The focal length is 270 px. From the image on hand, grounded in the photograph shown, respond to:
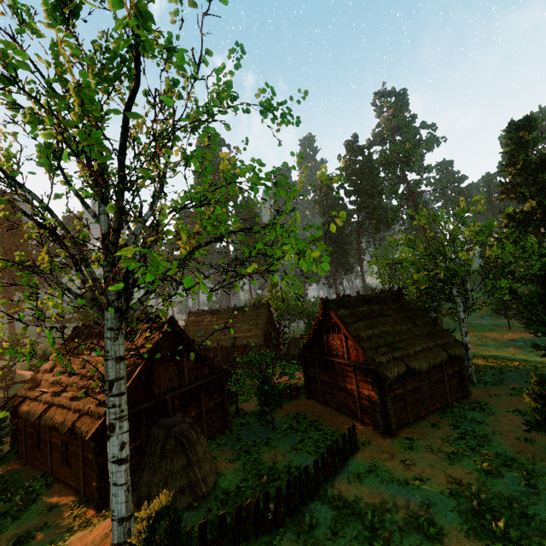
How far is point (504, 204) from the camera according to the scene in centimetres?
7062

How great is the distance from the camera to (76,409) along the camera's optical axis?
14.2 m

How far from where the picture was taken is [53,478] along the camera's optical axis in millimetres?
15219

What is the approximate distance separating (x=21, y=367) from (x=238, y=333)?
4341 cm

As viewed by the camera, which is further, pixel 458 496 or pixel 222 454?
pixel 222 454

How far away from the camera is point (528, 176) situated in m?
27.2

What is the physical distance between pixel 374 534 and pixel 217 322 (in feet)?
103

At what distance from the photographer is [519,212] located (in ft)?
85.8

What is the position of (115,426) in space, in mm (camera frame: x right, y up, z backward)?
(-4484, -4363, -7777)

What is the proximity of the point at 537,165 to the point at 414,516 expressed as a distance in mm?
31646

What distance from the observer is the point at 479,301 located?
54.3 meters

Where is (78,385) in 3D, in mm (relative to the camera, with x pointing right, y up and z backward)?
(-11047, -6386, -15539)

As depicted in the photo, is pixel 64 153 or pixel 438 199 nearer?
pixel 64 153

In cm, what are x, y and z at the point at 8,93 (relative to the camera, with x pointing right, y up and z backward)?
(-609, 414, -630)

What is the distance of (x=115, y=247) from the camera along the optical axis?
25.2ft

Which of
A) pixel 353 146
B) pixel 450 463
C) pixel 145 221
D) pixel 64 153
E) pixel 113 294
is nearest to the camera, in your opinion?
pixel 64 153

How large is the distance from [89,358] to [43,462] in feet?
20.0

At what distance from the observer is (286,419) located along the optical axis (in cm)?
1912

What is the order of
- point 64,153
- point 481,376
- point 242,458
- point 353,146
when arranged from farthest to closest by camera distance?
point 353,146, point 481,376, point 242,458, point 64,153

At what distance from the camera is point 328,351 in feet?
66.7

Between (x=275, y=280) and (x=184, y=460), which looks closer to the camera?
(x=275, y=280)

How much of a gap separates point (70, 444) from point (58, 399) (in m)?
2.52

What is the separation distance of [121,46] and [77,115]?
1492 mm
